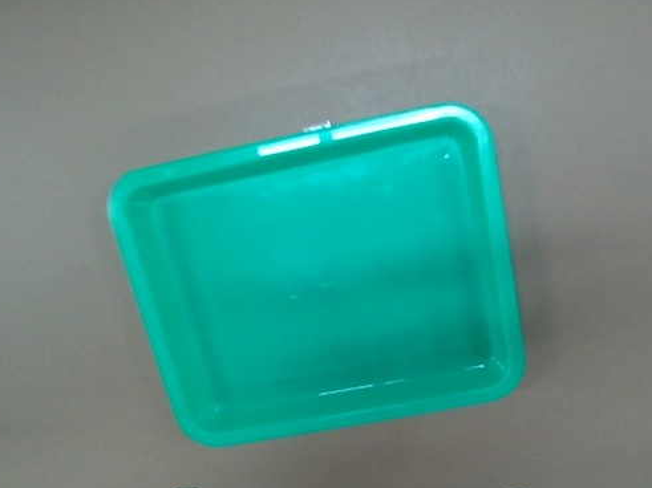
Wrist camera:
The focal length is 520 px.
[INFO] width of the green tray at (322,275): 32.9 centimeters.
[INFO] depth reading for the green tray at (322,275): 48.4 centimeters.
